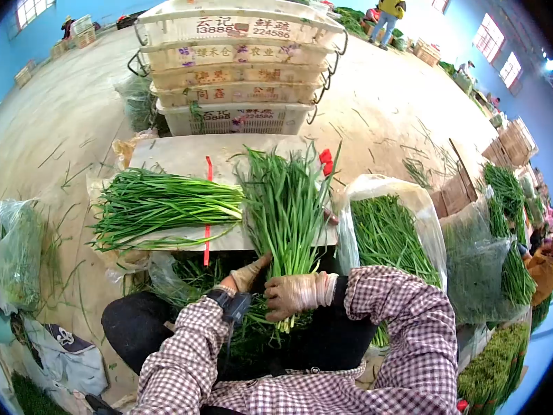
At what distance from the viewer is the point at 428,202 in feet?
2.09

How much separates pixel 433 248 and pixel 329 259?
45.0cm

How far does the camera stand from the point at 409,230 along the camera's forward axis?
0.70m

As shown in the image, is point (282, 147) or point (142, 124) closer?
point (282, 147)

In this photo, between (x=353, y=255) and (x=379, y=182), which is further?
(x=379, y=182)

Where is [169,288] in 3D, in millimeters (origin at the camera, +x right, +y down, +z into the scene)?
(-339, 260, 583)

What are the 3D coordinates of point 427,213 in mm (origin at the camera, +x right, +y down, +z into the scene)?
(585, 20, 669)

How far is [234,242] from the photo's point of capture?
0.55m

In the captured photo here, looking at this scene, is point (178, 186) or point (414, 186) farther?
point (414, 186)

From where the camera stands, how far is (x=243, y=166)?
2.168ft

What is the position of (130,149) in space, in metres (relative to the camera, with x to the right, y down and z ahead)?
(-0.622, -0.254, 0.730)

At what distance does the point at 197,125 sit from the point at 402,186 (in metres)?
0.84

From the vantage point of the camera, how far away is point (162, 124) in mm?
1021

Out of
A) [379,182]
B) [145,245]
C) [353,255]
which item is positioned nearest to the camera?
[145,245]

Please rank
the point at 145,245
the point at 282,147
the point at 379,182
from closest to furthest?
1. the point at 145,245
2. the point at 379,182
3. the point at 282,147

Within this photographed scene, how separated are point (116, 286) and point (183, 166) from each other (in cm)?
61.3

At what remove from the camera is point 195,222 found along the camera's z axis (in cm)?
53.8

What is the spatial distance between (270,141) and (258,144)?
5.0 centimetres

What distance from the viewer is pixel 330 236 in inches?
24.05

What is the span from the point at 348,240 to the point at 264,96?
0.60m

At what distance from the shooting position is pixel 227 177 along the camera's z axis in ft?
2.09

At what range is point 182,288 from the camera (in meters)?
0.58

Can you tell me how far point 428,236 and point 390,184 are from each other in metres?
0.28
